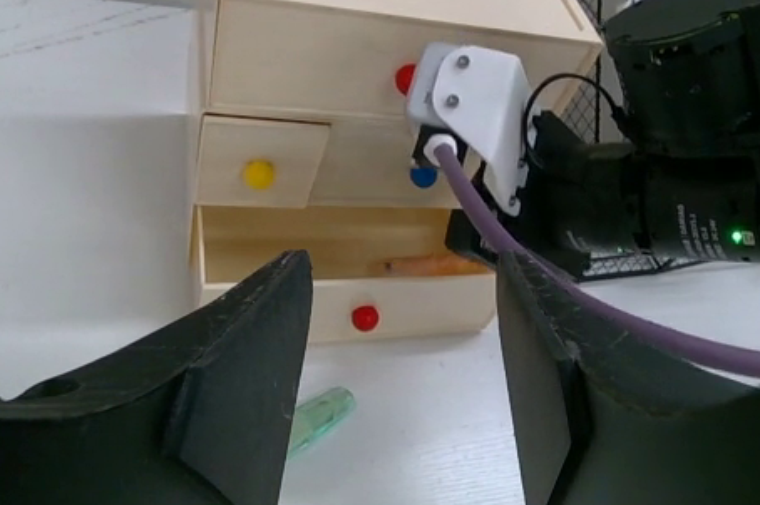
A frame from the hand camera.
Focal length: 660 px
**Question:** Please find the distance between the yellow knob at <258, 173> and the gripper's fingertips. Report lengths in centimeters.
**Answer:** 27.2 centimeters

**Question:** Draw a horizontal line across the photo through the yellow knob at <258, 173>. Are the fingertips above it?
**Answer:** no

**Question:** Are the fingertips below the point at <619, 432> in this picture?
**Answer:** no

